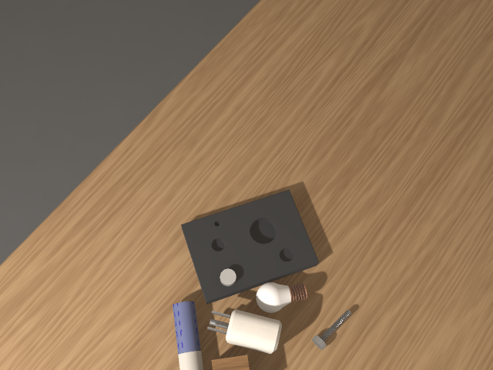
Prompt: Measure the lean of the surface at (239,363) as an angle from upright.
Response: 90°

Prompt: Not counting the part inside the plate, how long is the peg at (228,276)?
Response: 6 mm

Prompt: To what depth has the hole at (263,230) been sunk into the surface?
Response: 8 mm

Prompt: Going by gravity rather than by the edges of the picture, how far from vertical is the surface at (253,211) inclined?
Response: 90°

